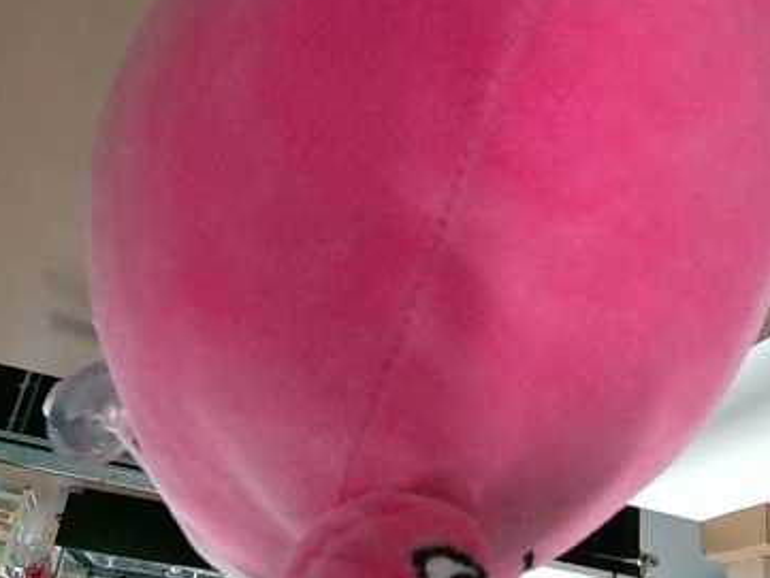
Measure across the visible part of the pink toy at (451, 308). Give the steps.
Actual span: about 12.2 cm
Edges: (126, 63), (662, 467)
Apparent span = sqrt((662 - 126)^2 + (467 - 63)^2) = 671 px
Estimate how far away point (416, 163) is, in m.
0.12
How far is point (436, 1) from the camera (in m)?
0.12
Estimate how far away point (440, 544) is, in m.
0.11
